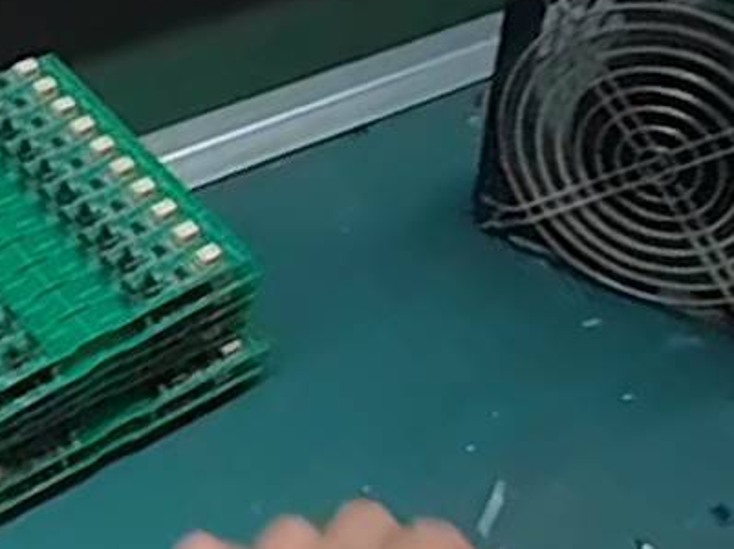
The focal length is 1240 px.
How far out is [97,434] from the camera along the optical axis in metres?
0.457

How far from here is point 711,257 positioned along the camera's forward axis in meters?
0.514

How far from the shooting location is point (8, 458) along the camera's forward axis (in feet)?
1.427

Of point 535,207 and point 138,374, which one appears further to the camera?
point 535,207

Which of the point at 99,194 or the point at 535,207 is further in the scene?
the point at 535,207

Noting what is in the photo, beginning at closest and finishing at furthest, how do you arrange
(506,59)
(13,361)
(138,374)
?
(13,361) < (138,374) < (506,59)

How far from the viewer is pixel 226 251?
45.0cm

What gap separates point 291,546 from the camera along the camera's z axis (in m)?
0.333

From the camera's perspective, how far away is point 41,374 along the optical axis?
413 mm

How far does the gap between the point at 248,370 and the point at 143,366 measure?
0.052m

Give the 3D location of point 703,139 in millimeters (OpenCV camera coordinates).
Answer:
(129, -51, 484)

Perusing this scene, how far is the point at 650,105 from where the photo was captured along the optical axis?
0.481 metres

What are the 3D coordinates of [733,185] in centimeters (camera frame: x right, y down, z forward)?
(14.2, -3.4, 49.0)

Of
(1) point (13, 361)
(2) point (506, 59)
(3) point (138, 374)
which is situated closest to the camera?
(1) point (13, 361)

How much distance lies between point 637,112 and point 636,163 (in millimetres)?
25

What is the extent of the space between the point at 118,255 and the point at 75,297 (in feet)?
0.072

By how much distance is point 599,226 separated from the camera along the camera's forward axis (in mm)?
531

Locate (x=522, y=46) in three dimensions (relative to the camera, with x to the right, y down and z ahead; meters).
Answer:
(0.061, -0.089, 0.498)

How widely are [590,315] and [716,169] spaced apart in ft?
0.308

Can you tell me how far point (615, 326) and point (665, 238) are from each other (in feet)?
0.163

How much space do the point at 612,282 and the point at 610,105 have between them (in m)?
0.088

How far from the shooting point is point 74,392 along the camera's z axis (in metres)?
0.436

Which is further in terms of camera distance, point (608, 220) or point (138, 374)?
point (608, 220)
